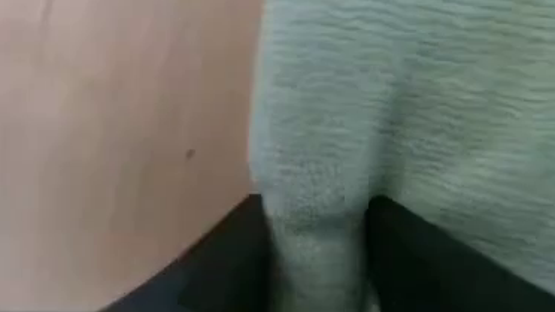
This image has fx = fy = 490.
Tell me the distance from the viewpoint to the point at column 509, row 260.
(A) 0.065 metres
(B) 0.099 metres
(B)

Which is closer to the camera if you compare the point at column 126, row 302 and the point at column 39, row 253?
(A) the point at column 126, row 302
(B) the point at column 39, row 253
(A)

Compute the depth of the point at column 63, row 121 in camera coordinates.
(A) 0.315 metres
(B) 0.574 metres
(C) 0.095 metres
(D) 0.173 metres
(C)

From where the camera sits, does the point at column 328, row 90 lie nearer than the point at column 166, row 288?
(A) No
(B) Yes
(A)

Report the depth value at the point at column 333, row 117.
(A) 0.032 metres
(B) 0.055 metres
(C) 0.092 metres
(C)

